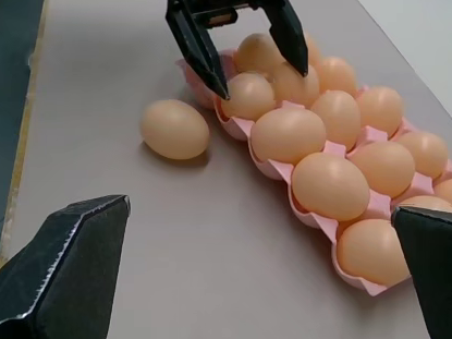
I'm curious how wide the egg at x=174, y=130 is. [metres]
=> 0.045
